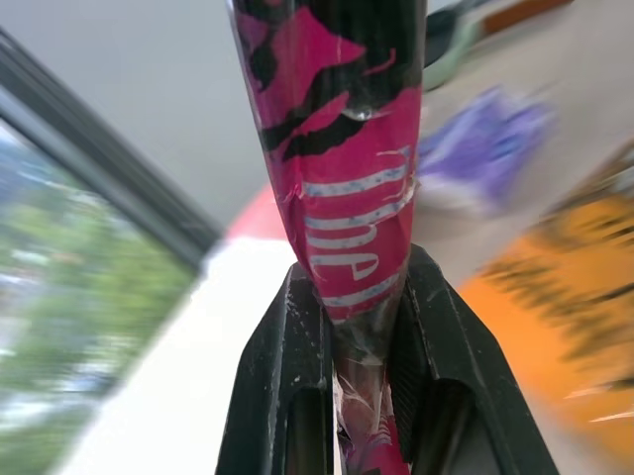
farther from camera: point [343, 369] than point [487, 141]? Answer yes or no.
No

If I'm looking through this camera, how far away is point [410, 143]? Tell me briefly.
I'd estimate 0.053m.

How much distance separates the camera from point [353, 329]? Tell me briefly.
It's roughly 0.064m from the lens.

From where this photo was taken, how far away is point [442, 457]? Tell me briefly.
The depth is 0.062m.

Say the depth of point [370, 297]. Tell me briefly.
0.061m from the camera.

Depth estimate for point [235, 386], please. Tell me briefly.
About 0.057m.

